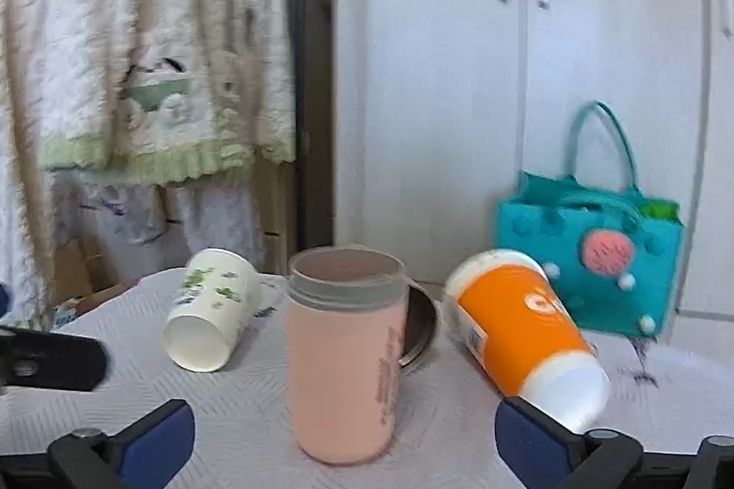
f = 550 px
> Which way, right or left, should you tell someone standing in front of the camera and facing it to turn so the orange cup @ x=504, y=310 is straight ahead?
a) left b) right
a
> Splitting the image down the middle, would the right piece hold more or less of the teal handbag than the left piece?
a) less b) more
b
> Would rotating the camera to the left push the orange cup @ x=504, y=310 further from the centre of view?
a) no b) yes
b
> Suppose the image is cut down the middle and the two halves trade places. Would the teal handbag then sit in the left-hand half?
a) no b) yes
b
